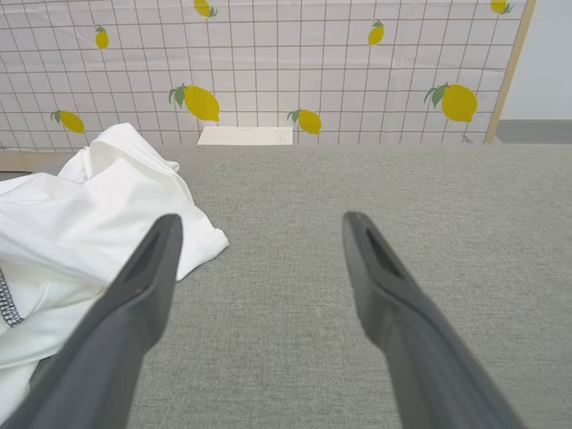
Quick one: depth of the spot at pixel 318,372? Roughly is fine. Around 226 mm.
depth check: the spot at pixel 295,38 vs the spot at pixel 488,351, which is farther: The spot at pixel 295,38.
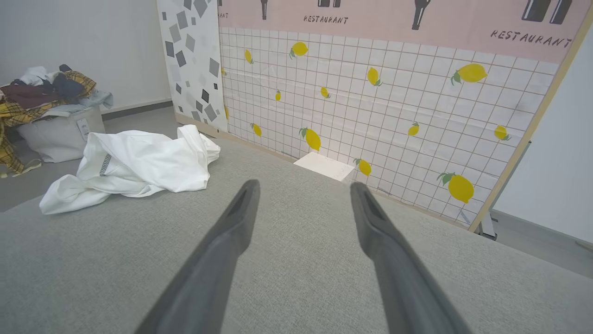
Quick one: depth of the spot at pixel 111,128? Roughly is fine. Around 1436 mm.
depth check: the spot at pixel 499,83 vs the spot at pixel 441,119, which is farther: The spot at pixel 441,119.
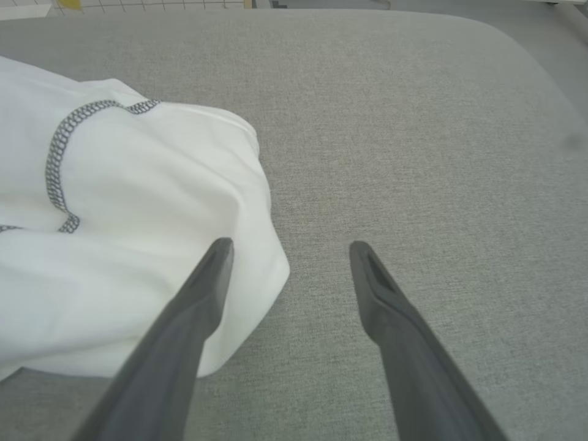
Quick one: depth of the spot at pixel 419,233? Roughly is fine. Around 196 mm.
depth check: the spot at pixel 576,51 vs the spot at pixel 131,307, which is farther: The spot at pixel 576,51.
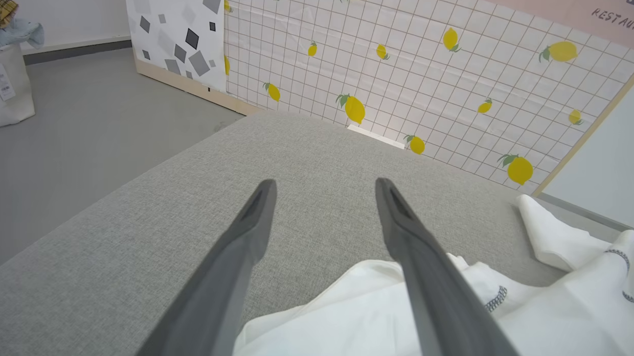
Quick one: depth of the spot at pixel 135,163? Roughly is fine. Around 761 mm.
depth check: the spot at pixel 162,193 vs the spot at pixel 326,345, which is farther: The spot at pixel 162,193.
